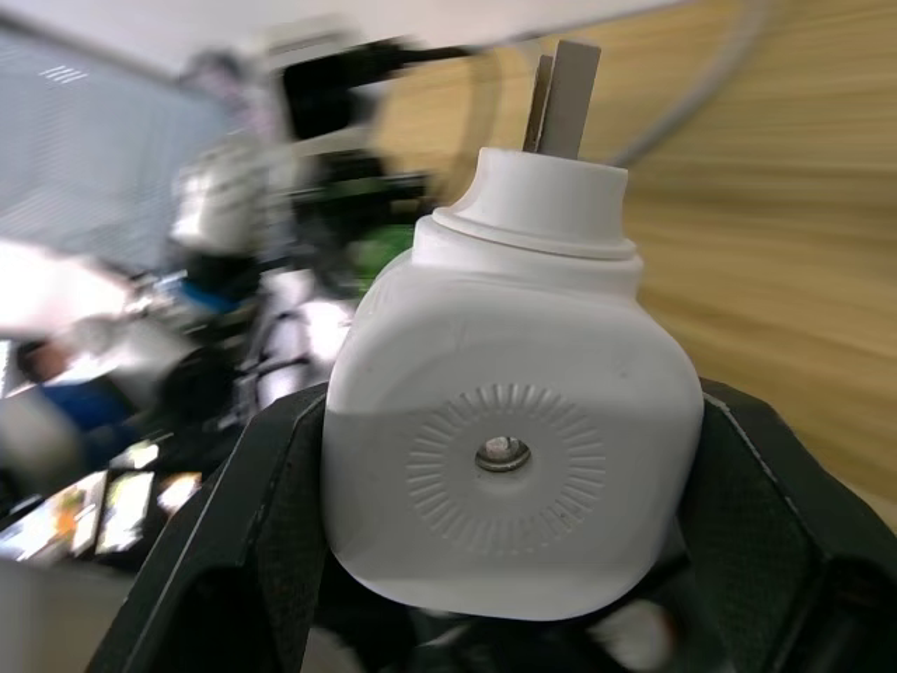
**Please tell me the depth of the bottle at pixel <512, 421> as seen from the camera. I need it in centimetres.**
about 7.9 cm

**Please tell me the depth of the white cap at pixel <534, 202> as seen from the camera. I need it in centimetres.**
about 7.6 cm

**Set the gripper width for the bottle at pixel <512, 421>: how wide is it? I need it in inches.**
about 2.1 in

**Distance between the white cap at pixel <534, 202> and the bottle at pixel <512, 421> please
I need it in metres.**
about 0.031 m

